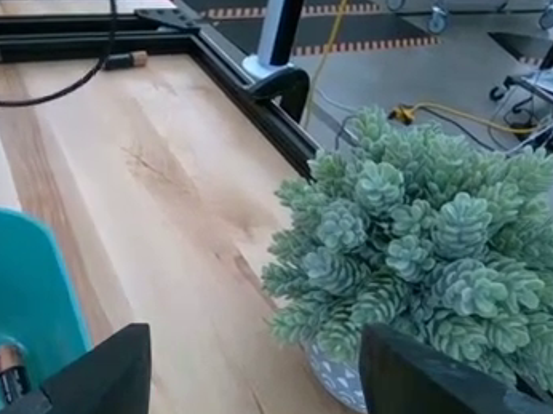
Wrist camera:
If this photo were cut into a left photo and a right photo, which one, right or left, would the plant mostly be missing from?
left

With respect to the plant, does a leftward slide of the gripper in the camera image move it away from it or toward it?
away from it

